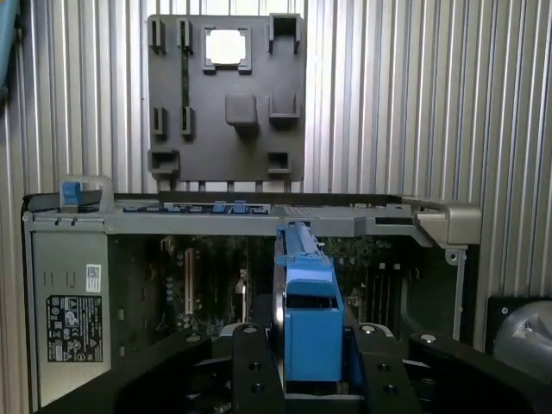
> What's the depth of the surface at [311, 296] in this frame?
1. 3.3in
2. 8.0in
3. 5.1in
3
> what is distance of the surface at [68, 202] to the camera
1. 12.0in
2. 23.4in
1
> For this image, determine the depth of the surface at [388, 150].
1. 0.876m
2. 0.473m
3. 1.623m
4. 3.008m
2
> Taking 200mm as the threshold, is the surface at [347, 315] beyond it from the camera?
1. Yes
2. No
2
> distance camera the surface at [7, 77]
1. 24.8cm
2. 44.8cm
2
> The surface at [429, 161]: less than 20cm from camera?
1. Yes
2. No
2
